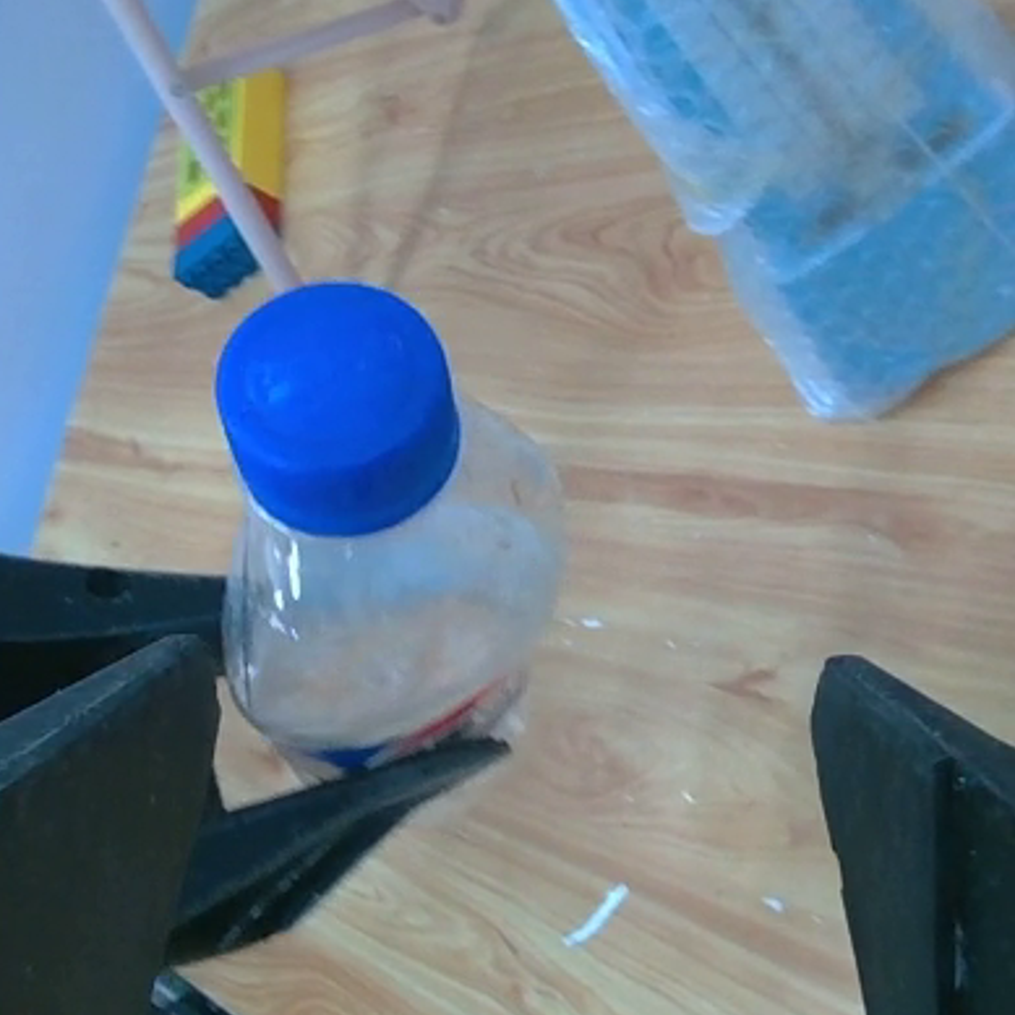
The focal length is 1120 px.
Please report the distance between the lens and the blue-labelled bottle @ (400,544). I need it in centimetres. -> Looks like 16.1 cm.
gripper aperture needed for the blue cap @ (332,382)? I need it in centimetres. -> Around 2.9 cm across.
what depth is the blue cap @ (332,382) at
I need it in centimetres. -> Estimated at 14.1 cm.
